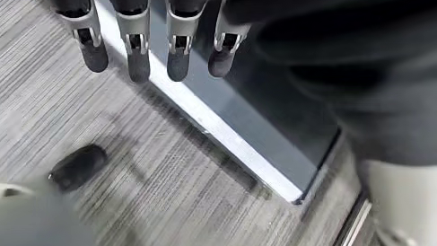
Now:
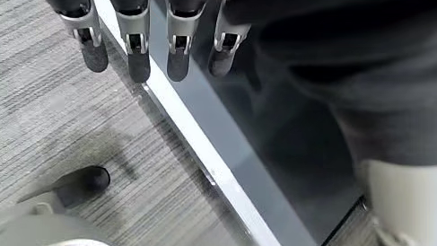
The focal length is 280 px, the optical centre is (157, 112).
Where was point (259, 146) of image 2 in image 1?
[239, 84]
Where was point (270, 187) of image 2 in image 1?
[257, 120]
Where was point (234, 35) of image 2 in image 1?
on the gripper
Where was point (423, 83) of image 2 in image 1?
on the gripper
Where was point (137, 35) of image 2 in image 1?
on the gripper
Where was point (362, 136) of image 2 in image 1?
on the gripper
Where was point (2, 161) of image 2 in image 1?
out of view
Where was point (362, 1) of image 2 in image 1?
on the gripper
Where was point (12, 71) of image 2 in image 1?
out of view
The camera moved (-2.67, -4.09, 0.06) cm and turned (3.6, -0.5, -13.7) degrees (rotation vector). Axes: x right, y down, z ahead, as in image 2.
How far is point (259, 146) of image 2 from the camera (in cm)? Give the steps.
In image 1: (239, 84)
Lens distortion: small
Corrected for the turn = (239, 84) rotated by (-3.6, 0.5, 13.7) degrees = (244, 122)
Disparity in y = 122 − 146 = -24 px
Pixels from centre = 122 − 112 = 10 px
Depth = (focal length × move down − pixels from centre × move ahead) ÷ disparity = (280 × (-4.09) − 10 × 0.06) ÷ (-24) = (-1145.2 − 0.6) ÷ (-24) = -1145.8 ÷ (-24) = 47.7 cm
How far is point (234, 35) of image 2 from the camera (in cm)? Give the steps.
In image 1: it moves with the camera, so can't triangulate
Depth ≈ 13.0 cm
